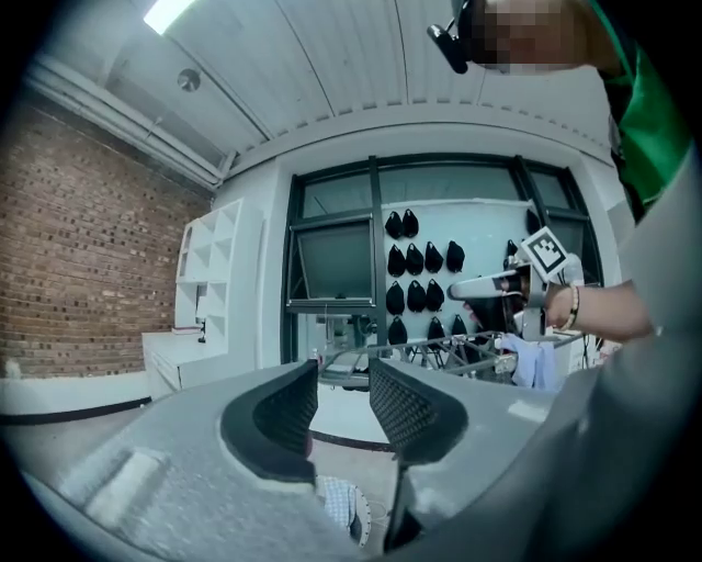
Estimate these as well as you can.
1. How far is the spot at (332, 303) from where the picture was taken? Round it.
5 ft
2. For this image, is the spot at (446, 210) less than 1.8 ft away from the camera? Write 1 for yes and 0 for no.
0
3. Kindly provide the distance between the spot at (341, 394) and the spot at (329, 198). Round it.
6 ft
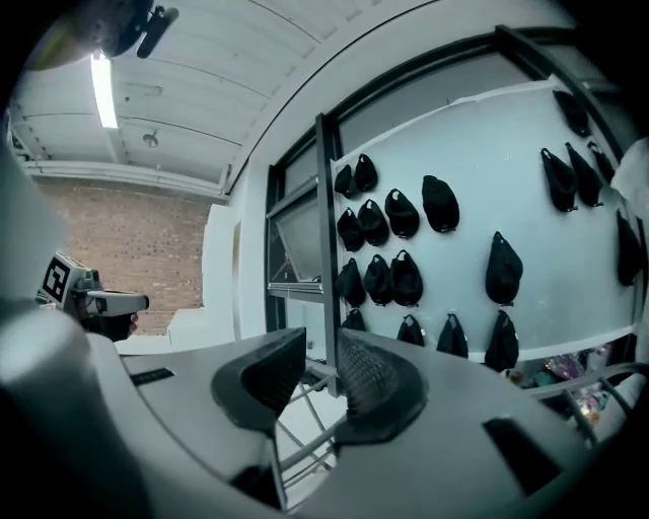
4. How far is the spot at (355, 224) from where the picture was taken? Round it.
3 ft
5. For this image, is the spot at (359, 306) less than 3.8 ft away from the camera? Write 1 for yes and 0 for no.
1
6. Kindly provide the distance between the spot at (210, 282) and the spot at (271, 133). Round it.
5 ft
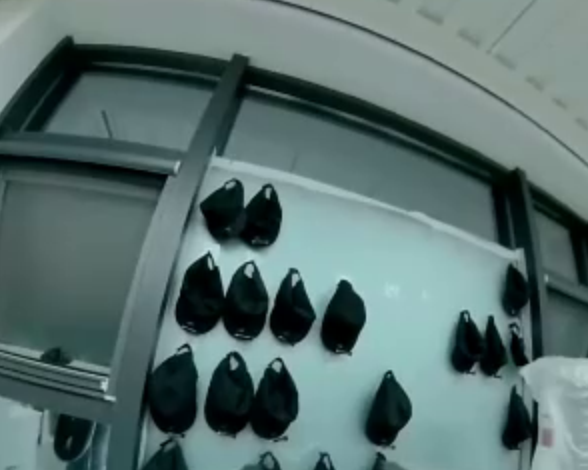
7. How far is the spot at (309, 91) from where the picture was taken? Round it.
5 ft
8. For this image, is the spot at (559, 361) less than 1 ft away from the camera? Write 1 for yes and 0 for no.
0
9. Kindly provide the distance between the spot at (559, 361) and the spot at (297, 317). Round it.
3 ft
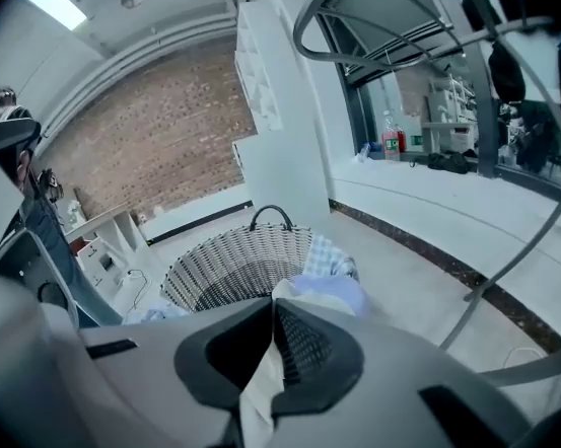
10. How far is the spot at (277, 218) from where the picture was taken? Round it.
4 ft
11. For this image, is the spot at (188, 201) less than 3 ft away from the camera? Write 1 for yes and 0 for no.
0
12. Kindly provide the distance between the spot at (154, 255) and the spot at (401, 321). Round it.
8 ft
